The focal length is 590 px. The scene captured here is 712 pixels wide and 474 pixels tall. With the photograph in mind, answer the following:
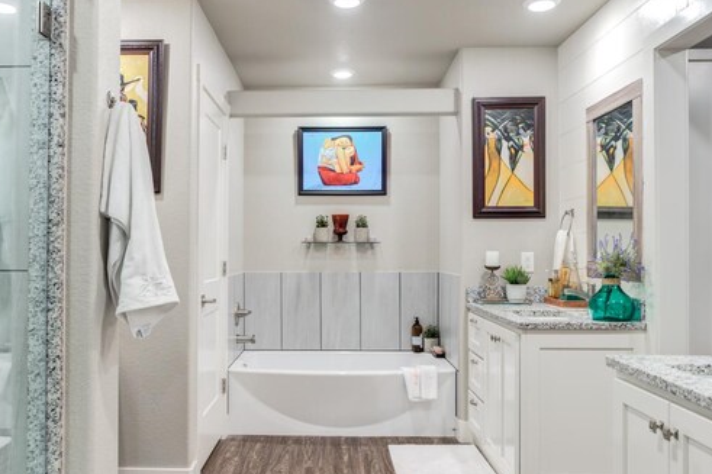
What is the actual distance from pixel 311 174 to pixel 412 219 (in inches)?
36.4

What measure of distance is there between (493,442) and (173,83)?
8.49ft

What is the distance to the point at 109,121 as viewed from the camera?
174 cm

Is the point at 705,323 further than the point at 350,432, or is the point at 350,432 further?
the point at 350,432

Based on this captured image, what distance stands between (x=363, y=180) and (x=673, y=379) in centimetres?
352

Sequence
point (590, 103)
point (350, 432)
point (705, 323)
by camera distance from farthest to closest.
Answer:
1. point (350, 432)
2. point (590, 103)
3. point (705, 323)

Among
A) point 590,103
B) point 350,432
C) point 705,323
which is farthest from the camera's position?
point 350,432

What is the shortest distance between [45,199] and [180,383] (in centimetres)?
168

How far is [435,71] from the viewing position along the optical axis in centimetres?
442

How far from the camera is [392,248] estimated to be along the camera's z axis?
4929mm

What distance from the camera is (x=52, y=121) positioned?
1583mm

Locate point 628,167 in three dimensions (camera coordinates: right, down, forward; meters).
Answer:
(1.34, -0.34, 2.93)

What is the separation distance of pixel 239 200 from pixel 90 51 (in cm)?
317

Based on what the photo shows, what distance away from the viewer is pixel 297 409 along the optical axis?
397 cm

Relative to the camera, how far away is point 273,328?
4891 mm

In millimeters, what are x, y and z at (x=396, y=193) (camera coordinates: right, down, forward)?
(338, -363, 4948)

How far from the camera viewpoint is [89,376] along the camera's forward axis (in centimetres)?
161

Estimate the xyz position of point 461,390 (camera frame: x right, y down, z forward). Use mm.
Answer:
(697, 1013, 3891)

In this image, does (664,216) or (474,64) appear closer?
(664,216)

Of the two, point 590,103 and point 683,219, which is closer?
point 683,219

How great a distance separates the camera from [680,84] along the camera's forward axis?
2.67 meters

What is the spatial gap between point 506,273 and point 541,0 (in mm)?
1574

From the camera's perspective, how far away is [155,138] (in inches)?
120
